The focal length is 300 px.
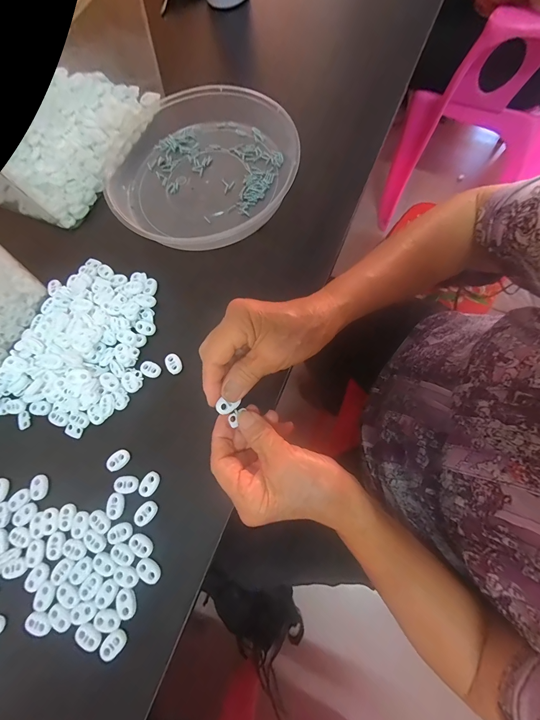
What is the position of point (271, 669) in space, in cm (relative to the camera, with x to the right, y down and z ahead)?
(0.3, 82.1, 80.6)

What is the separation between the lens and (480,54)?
690 mm

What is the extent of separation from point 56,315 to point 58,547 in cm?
23.3

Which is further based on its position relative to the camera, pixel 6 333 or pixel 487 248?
pixel 6 333

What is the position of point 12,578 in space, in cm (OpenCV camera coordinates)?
(-22.8, 19.4, 26.9)

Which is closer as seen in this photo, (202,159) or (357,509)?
(357,509)

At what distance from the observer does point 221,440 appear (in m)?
0.24

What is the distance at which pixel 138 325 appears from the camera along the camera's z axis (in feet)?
1.09

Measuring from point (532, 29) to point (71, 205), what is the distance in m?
0.94

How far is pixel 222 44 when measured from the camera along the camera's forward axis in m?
0.56

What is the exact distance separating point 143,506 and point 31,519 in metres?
0.11

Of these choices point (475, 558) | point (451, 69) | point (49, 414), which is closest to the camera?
point (475, 558)

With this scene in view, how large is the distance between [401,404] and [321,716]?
36.98 inches

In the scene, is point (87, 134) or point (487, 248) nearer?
point (487, 248)

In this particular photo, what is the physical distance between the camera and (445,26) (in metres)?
0.69

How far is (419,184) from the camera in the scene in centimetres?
130.5

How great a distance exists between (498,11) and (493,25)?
20 millimetres

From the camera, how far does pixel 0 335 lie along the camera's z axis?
0.33m

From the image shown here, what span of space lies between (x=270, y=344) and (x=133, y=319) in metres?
0.19

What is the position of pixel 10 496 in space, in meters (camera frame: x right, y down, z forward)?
(-0.252, 0.132, 0.294)

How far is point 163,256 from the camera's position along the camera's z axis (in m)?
0.36

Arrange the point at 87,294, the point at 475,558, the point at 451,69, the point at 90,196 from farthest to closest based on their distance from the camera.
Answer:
the point at 451,69, the point at 90,196, the point at 87,294, the point at 475,558

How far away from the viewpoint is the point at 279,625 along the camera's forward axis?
2.745 ft
